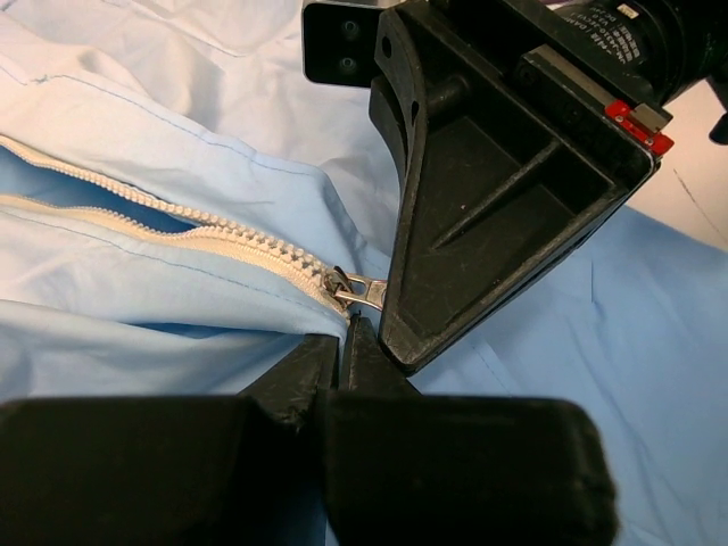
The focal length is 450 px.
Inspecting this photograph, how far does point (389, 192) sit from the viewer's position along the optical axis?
11.94 inches

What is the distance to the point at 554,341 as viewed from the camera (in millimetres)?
254

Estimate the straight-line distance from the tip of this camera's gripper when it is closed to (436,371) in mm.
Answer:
95

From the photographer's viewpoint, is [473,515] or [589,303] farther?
[589,303]

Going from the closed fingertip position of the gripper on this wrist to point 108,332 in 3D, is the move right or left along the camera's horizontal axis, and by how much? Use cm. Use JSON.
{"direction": "left", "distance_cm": 8.9}

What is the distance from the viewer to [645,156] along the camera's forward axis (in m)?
0.118

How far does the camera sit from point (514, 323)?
10.09 inches

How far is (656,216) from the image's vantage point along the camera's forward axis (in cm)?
36.5

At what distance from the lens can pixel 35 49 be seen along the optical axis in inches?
11.19

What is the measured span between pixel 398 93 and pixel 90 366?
156 millimetres

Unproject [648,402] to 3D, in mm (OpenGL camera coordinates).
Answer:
(157, -69, -243)

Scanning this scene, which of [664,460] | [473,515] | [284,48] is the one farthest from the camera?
[284,48]

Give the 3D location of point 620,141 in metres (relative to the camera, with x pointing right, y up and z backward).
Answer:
(0.070, 0.037, -0.120)

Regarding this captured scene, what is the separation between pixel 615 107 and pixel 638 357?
18.7cm

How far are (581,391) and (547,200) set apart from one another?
0.491ft

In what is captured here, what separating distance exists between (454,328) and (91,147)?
0.660 feet

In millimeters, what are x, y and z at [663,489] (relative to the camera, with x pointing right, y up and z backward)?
(147, -104, -217)

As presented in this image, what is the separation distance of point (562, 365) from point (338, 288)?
16.0 cm

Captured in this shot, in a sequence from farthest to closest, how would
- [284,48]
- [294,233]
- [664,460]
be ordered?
1. [284,48]
2. [664,460]
3. [294,233]

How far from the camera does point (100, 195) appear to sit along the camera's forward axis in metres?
0.223

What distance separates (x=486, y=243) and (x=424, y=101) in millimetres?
50

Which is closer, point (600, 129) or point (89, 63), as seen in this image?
point (600, 129)

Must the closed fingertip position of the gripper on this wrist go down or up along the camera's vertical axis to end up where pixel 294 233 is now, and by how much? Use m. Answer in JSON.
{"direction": "up", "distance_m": 0.034}

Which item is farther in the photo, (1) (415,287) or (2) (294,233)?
(2) (294,233)

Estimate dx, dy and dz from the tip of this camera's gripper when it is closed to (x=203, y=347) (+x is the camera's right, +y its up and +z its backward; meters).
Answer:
(-0.055, -0.010, -0.019)

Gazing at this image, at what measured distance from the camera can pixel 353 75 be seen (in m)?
0.205

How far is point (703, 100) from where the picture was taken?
49.1 cm
